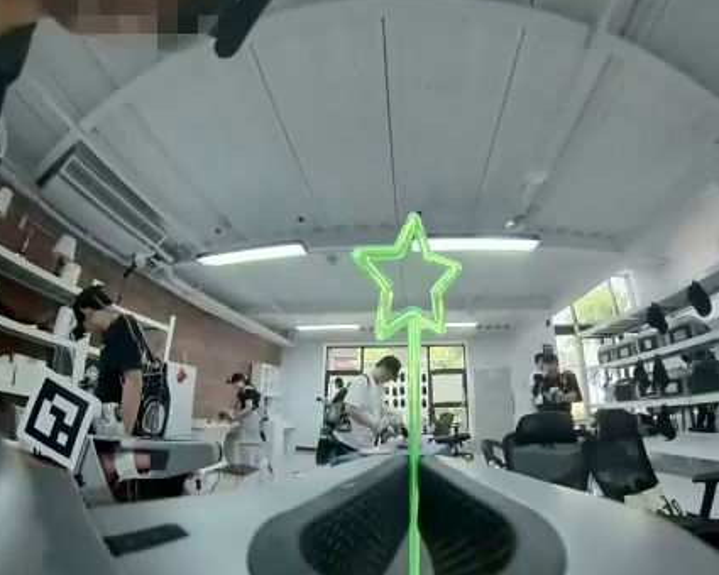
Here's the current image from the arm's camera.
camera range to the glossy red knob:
no glossy red knob visible
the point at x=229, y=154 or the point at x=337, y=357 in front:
the point at x=229, y=154
